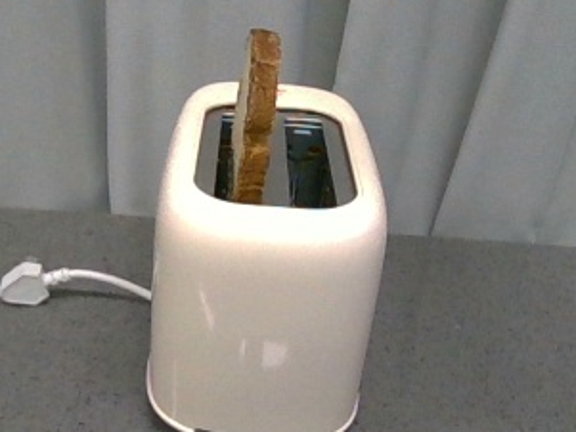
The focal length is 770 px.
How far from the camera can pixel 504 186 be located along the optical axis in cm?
70.8

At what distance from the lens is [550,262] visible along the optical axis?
72.2cm

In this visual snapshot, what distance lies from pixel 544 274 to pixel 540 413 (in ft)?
0.653

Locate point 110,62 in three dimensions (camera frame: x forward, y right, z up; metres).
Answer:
(0.658, -0.153, 0.131)

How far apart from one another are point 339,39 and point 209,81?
0.381 ft

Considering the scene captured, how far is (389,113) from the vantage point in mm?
685

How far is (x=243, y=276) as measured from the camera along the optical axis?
39.9 cm

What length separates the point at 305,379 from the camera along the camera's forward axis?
0.433 meters

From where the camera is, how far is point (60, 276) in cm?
57.9

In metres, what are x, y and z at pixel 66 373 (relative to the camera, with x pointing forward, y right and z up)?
(0.512, -0.154, -0.109)

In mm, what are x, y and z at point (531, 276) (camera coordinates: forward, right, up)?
(698, 214, -55)

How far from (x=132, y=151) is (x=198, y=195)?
0.308 meters

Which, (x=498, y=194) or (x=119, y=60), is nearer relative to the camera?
(x=119, y=60)

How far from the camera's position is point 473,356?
1.908ft

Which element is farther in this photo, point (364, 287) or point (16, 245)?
point (16, 245)

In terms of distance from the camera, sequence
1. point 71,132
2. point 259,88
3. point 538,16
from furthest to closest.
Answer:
point 71,132, point 538,16, point 259,88

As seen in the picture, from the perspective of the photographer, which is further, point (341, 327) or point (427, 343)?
point (427, 343)

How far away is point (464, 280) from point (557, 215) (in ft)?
0.400

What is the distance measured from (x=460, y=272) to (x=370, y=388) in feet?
0.635

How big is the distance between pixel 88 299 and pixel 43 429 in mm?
147

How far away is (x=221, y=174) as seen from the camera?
463mm

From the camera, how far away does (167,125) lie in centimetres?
68.6

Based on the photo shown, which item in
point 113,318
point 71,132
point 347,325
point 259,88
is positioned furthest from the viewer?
point 71,132
